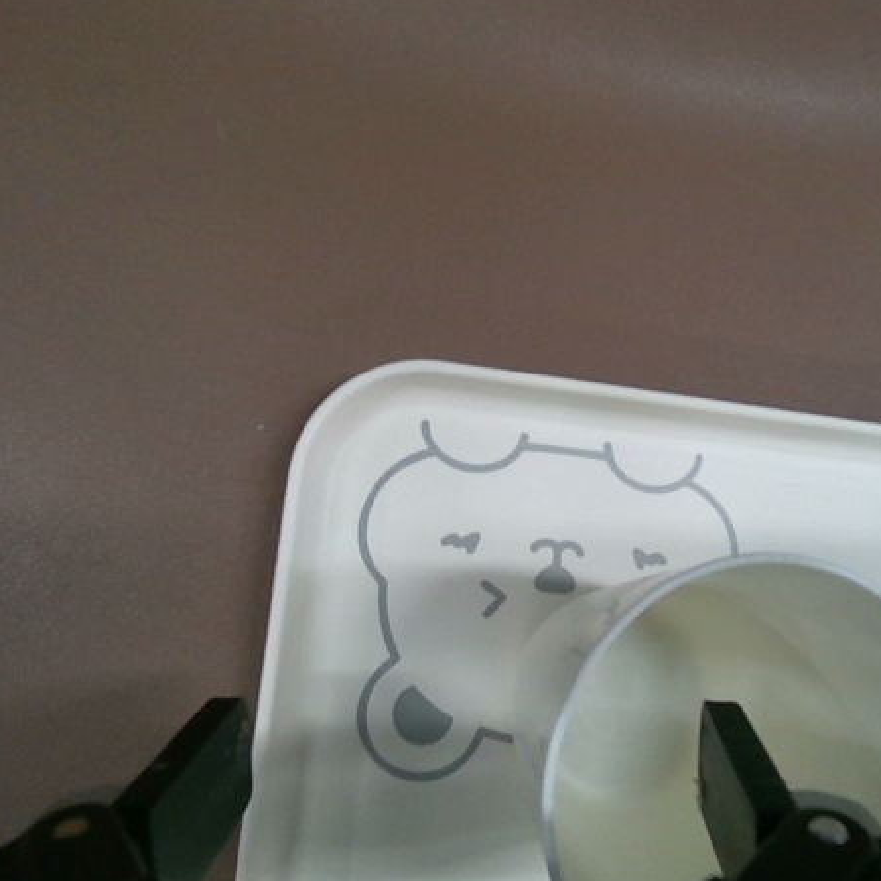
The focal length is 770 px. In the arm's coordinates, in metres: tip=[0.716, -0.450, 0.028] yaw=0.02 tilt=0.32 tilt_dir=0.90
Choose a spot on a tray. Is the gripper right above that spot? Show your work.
Tray: at (440, 475)
Spot straight below the gripper: (459, 718)
Gap right in the picture ≈ -0.004 m
Gap up in the picture ≈ 0.061 m
Picture right, in the arm's axes = (cos(yaw), sin(yaw)) = (cos(0.02), sin(0.02)) = (1.000, 0.020)
Picture up, in the arm's axes = (-sin(yaw), cos(yaw)) = (-0.020, 1.000)
Move = gap right × picture right + gap up × picture up = -0.004 × (1.000, 0.020) + 0.061 × (-0.020, 1.000) = (-0.005, 0.061) m
New position = tip + move = (0.716, -0.450) + (-0.005, 0.061) = (0.711, -0.389) m
Length of the move = √((-0.005)² + 0.061²) = 0.061 m
Lined up (within 0.02 m)? 0.061 ≥ 0.02, so no
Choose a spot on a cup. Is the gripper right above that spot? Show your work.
Cup: at (846, 696)
Spot straight below the gripper: (459, 718)
Gap right in the picture ≈ 0.082 m
Gap up in the picture ≈ 0.006 m
Picture right, in the arm's axes = (cos(yaw), sin(yaw)) = (cos(0.02), sin(0.02)) = (1.000, 0.020)
Picture up, in the arm's axes = (-sin(yaw), cos(yaw)) = (-0.020, 1.000)
Move = gap right × picture right + gap up × picture up = 0.082 × (1.000, 0.020) + 0.006 × (-0.020, 1.000) = (0.082, 0.008) m
New position = tip + move = (0.716, -0.450) + (0.082, 0.008) = (0.798, -0.442) m
Length of the move = √(0.082² + 0.008²) = 0.082 m
Lined up (within 0.02 m)? 0.082 ≥ 0.02, so no
